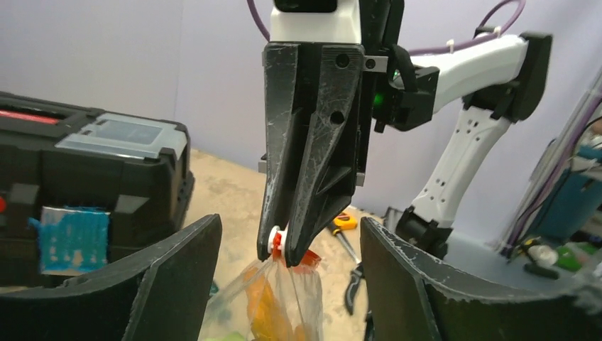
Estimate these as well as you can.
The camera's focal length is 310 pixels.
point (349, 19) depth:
18.6 cm
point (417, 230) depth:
51.9 cm
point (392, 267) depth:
9.6 cm
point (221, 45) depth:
87.0 cm
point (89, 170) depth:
33.8 cm
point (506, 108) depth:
43.1 cm
